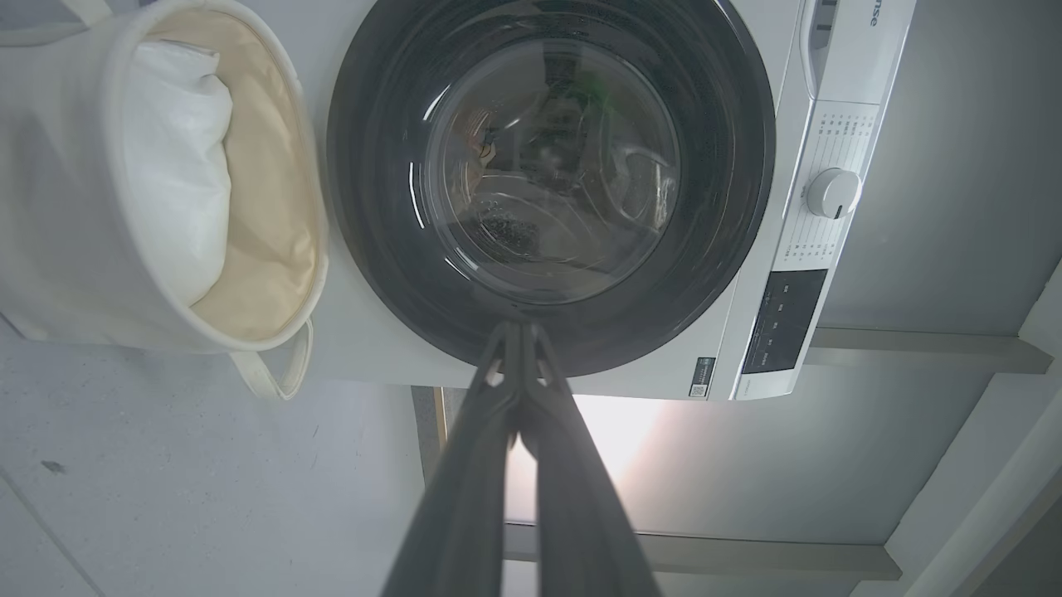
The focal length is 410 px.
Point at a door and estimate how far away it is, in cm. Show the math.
Pixel: (730, 167)
Edges: (328, 188), (769, 188)
Apparent size = 769 - 328 = 441 px
Real size ≈ 48.3 cm
Depth = focal length × real size / apparent size = 410 × 48.3 / 441 = 44.9 cm
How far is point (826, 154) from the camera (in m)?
0.439
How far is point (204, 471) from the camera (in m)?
0.606
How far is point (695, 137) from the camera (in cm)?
43.9
